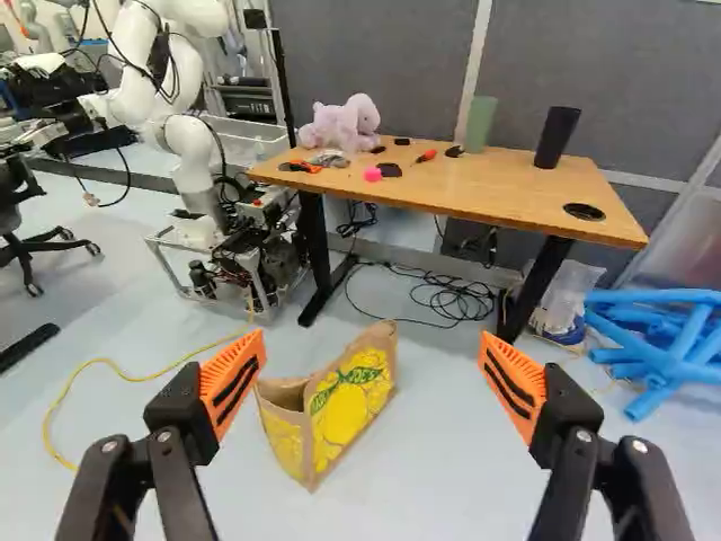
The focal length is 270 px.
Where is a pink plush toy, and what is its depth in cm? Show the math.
Pixel: (341, 122)
Edges: (313, 118), (379, 126)
Span in pixels = sqrt((379 - 313)^2 + (126 - 118)^2) = 66 px
True span ≈ 23.4 cm
Distance from the camera = focal length * true span / span in pixels = 270 * 23.4 / 66 = 95.7 cm
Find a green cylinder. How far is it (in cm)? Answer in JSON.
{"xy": [480, 122], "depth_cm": 91.8}
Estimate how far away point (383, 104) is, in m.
1.135
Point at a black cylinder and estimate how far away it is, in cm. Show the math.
Pixel: (554, 136)
Edges: (542, 133), (568, 141)
Span in pixels = sqrt((568 - 542)^2 + (141 - 133)^2) = 27 px
True span ≈ 7.9 cm
Distance from the camera = focal length * true span / span in pixels = 270 * 7.9 / 27 = 79.0 cm
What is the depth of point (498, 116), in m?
1.027
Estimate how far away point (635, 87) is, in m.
0.857
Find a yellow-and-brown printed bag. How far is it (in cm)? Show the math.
Pixel: (349, 411)
Edges: (269, 443), (395, 381)
Span in pixels = sqrt((395 - 269)^2 + (443 - 381)^2) = 140 px
True span ≈ 44.4 cm
Distance from the camera = focal length * true span / span in pixels = 270 * 44.4 / 140 = 85.6 cm
